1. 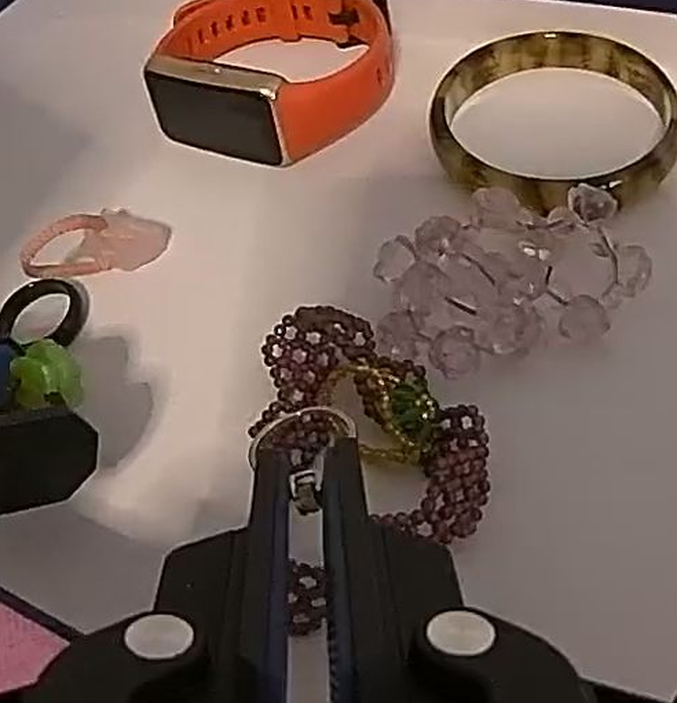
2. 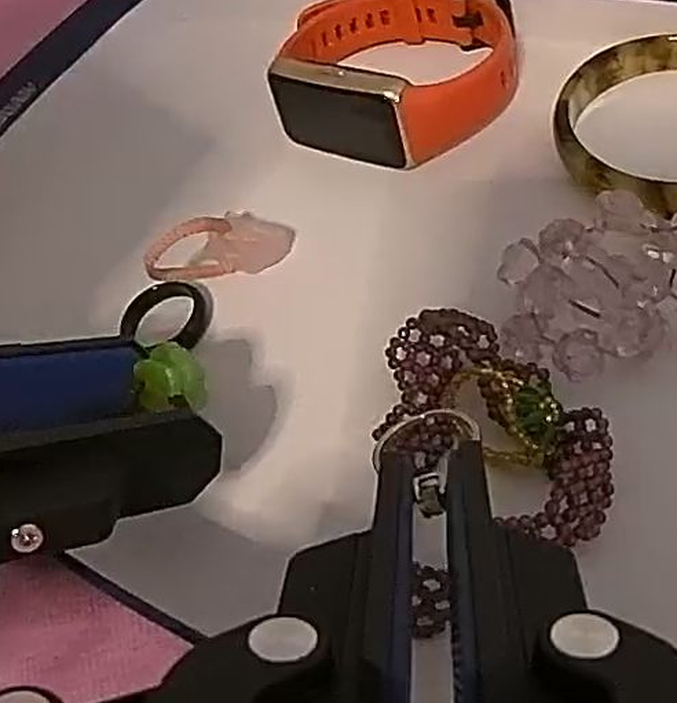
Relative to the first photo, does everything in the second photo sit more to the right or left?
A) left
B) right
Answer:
B
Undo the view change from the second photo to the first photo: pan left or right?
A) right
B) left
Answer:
B
